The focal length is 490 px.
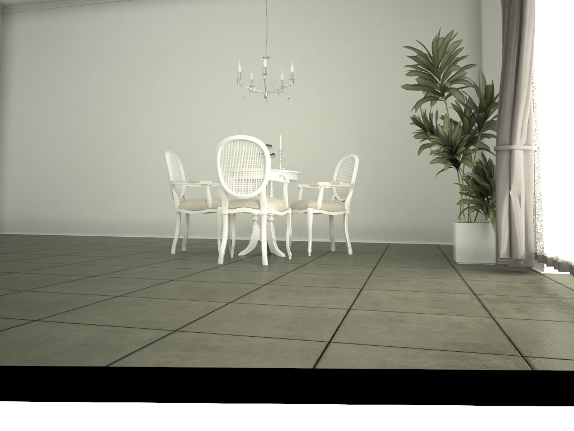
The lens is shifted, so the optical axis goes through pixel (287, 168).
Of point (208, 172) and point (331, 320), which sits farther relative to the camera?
point (208, 172)

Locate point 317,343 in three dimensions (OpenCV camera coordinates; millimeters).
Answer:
(105, 599, 1695)

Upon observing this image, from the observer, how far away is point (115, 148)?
808 centimetres

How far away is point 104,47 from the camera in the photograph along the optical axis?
8281mm

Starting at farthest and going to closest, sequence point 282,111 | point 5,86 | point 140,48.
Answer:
point 5,86, point 140,48, point 282,111

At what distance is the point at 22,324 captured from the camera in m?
1.93

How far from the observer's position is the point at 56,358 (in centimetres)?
151

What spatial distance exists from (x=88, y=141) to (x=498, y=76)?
6.29 meters

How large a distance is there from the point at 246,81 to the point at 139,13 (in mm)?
2264

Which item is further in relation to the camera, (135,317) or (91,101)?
(91,101)

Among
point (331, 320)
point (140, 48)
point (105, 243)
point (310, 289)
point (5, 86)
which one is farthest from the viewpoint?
point (5, 86)

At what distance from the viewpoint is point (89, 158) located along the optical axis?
818 centimetres

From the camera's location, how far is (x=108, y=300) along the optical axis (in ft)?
8.05

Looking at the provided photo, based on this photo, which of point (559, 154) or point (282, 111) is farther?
point (282, 111)

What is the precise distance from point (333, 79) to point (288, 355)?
6.08 metres

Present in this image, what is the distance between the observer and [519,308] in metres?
2.34

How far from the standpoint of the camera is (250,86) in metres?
5.30

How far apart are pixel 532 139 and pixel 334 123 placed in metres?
3.77

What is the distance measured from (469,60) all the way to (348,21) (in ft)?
5.96

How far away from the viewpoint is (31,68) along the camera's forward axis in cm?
861

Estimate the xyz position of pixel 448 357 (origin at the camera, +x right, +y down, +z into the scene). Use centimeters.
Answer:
(51, 59, 155)

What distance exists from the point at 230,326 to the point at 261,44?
245 inches

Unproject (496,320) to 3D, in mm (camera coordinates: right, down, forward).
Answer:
(877, 636, 2074)
